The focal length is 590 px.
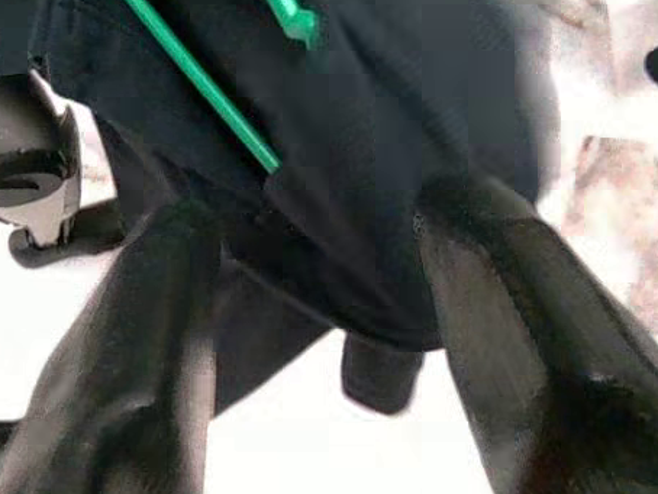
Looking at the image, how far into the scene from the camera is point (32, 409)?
0.062 m

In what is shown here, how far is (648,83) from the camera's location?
923 mm

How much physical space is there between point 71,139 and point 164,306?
459mm

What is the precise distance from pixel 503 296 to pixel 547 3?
1.010 metres

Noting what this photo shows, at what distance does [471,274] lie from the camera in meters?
0.076

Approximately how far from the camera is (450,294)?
0.085 metres

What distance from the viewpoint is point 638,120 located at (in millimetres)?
906

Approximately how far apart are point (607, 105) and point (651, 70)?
122 mm

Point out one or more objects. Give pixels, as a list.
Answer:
- black garment (370, 129)

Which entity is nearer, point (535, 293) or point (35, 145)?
point (535, 293)

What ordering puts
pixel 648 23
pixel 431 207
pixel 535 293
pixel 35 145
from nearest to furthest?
pixel 535 293, pixel 431 207, pixel 35 145, pixel 648 23

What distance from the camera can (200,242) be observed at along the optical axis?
0.082 m

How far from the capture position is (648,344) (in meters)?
0.065

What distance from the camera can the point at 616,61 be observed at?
92.5cm

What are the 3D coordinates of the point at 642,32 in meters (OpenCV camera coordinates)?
(0.490, -0.336, 0.942)

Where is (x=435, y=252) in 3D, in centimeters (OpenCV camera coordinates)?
(1.6, 0.1, 9.0)

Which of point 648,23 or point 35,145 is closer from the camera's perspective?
point 35,145

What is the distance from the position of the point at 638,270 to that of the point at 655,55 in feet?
0.944
